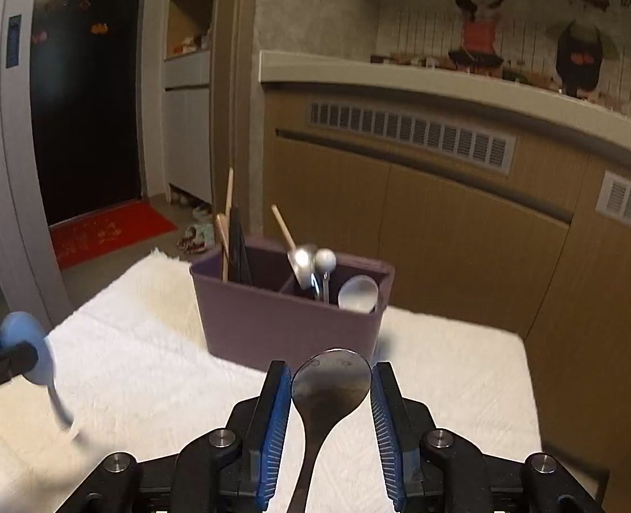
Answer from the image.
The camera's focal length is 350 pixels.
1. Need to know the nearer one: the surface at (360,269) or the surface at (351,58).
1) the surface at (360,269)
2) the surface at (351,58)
1) the surface at (360,269)
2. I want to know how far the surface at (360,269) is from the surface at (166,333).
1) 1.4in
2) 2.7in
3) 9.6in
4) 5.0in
3) 9.6in
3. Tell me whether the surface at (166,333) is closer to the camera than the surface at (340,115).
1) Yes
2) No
1) Yes
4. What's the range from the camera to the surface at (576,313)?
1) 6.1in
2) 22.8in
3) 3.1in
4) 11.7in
2) 22.8in
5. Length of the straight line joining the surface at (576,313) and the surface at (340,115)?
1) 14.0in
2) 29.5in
2) 29.5in
